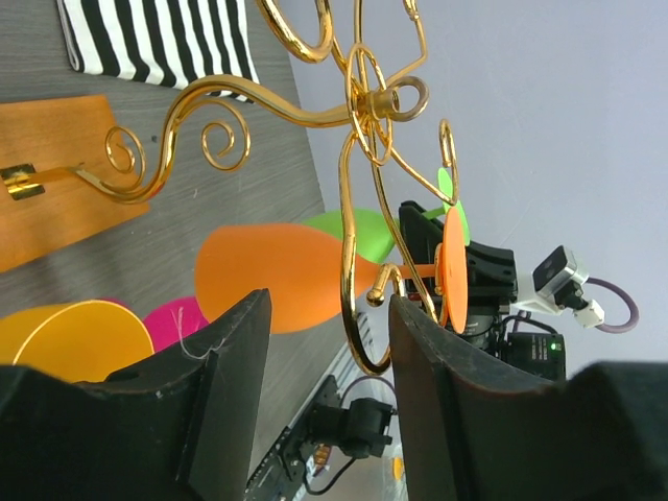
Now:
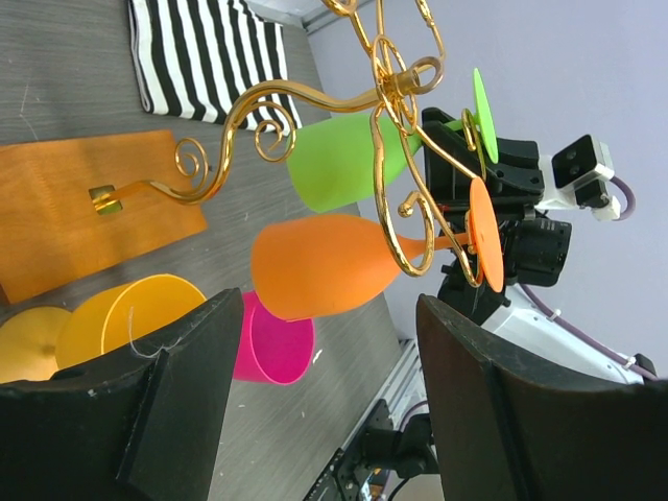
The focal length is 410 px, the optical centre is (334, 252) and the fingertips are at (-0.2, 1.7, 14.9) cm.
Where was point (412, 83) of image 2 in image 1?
[391, 107]
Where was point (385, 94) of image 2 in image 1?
[357, 116]
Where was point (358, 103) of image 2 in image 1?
[325, 120]
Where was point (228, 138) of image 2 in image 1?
[169, 136]
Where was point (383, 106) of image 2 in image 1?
[355, 138]
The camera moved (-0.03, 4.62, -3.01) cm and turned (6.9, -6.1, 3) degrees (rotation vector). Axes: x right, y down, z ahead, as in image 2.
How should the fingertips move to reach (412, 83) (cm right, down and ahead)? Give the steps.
In image 1: (391, 107)
Lens distortion: small
With the camera's turn undone = (391, 107) rotated by (-6.9, 6.1, -3) degrees = (427, 154)
Parallax in y = 154 − 83 = 71 px
Pixels from centre = 154 − 252 = -98 px
Depth = (focal length × move down − pixels from centre × move ahead) ÷ parallax = (410 × 4.62 − (-98) × (-3.01)) ÷ 71 = (1894.2 − 294.98) ÷ 71 = 1599.22 ÷ 71 = 22.5 cm
Right of the camera = (x − centre x) × depth ÷ focal length = (412 − 334) × 22.5 ÷ 410 = 4.3 cm
Down from the camera = (y − centre y) × depth ÷ focal length = (83 − 252) × 22.5 ÷ 410 = -9.3 cm
Offset = (right, down, depth) − fingertips = (4.3, -9.3, 22.5) − (-0.2, 1.7, 14.9) = (4.5, -11.0, 7.6) cm
If I closed now, would that point be between the fingertips? no
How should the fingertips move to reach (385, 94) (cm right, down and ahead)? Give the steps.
In image 1: (357, 116)
Lens distortion: small
With the camera's turn undone = (357, 116) rotated by (-6.9, 6.1, -3) degrees = (394, 166)
Parallax in y = 166 − 94 = 72 px
Pixels from centre = 166 − 252 = -86 px
Depth = (focal length × move down − pixels from centre × move ahead) ÷ parallax = (410 × 4.62 − (-86) × (-3.01)) ÷ 72 = (1894.2 − 258.86) ÷ 72 = 1635.34 ÷ 72 = 22.7 cm
Right of the camera = (x − centre x) × depth ÷ focal length = (385 − 334) × 22.7 ÷ 410 = 2.8 cm
Down from the camera = (y − centre y) × depth ÷ focal length = (94 − 252) × 22.7 ÷ 410 = -8.7 cm
Offset = (right, down, depth) − fingertips = (2.8, -8.7, 22.7) − (-0.2, 1.7, 14.9) = (3.0, -10.4, 7.8) cm
If I closed now, would that point be between the fingertips? no
